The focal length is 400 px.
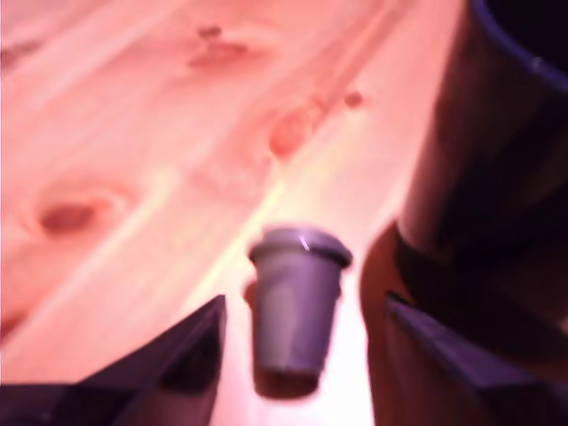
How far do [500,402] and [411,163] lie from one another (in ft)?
0.432

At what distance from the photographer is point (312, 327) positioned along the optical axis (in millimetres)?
121

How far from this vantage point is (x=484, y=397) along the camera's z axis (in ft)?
0.240

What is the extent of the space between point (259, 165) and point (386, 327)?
9.6cm

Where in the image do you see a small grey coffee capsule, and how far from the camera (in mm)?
[293,306], 122 mm

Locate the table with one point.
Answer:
[134, 134]

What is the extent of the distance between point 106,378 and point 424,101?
0.632 ft

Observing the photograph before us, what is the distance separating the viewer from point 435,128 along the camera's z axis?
0.359 feet

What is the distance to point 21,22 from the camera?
0.271 meters

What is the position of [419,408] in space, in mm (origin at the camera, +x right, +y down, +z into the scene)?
(34, 49, 102)

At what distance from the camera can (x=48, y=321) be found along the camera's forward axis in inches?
5.73

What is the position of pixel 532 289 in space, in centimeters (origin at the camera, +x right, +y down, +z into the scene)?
(6.2, 1.9, 10.2)

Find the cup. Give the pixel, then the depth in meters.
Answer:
[497,160], 0.086 meters

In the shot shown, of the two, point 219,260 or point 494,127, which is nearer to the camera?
point 494,127

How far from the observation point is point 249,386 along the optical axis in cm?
13.1

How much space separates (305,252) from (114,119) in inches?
5.50

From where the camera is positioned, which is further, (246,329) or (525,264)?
(246,329)

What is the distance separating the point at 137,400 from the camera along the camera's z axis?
0.248 ft

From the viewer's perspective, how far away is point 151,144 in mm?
198

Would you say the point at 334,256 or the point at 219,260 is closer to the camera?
the point at 334,256
